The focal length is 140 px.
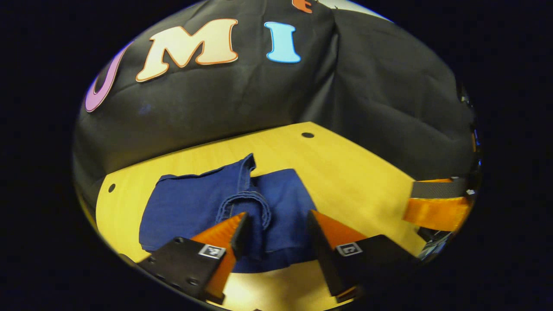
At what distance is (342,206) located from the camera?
22.5cm

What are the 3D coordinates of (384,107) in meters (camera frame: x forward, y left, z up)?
(0.388, -0.424, 0.223)

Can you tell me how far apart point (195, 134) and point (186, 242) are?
38.0 cm

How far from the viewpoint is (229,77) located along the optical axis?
302 millimetres

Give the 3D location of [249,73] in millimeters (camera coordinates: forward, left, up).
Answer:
(325, 79, 274)

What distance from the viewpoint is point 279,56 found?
0.329 meters

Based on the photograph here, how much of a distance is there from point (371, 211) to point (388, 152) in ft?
1.345

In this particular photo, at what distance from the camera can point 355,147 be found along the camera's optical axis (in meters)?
0.414

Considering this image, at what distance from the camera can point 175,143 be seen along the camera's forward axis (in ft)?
1.099

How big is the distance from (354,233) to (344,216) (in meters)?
0.150

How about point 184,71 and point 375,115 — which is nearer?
point 184,71

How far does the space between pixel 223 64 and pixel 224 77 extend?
44mm

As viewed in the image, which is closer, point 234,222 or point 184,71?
point 234,222

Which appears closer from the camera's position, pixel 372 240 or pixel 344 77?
pixel 372 240

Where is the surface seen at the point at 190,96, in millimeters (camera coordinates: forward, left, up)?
(277, 227, 183)

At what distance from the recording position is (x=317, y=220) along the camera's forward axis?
0.347ft

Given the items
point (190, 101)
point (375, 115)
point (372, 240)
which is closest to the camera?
point (372, 240)

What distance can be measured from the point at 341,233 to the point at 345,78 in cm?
66.1

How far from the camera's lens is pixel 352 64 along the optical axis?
0.392 metres

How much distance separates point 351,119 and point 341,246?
63.4cm

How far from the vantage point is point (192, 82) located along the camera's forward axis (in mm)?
257

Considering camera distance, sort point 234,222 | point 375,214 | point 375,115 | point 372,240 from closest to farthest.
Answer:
point 372,240 → point 234,222 → point 375,214 → point 375,115

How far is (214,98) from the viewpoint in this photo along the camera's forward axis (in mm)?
322
